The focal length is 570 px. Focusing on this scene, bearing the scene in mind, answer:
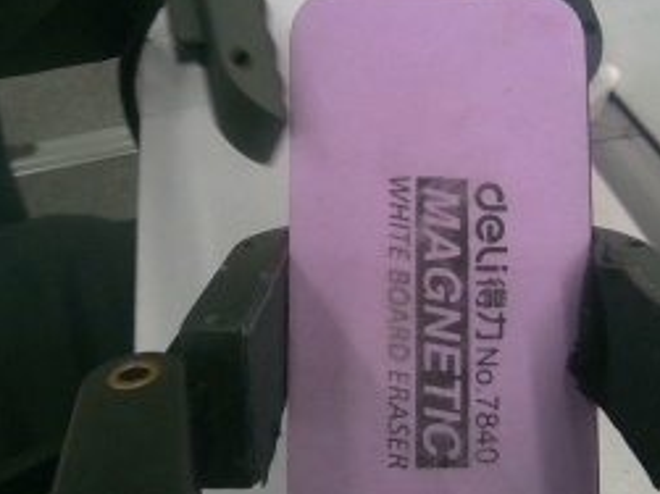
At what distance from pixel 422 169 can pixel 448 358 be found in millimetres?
28

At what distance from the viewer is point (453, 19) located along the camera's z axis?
0.085 metres

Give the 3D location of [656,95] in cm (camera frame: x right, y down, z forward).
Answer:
(12.2, -5.7, 20.2)

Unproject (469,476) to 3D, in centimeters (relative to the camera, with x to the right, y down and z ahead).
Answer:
(2.0, 3.3, 8.1)

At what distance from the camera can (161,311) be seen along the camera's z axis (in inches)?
8.36

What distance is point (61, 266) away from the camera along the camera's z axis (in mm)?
344

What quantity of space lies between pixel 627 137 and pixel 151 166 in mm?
211

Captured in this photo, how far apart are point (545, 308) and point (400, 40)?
0.150ft

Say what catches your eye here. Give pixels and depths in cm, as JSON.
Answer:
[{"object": "eraser", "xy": [440, 250], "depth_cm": 8.3}]

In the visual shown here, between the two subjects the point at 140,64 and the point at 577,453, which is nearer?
the point at 577,453

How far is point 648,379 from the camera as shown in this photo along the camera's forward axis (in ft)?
0.225

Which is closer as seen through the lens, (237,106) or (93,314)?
(237,106)

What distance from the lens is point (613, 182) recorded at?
0.735 feet

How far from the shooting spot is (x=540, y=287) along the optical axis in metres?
0.082

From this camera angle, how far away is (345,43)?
8.6 cm

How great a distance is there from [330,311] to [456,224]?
0.023m

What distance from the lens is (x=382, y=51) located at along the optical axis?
0.085m

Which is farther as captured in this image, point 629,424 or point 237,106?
point 237,106
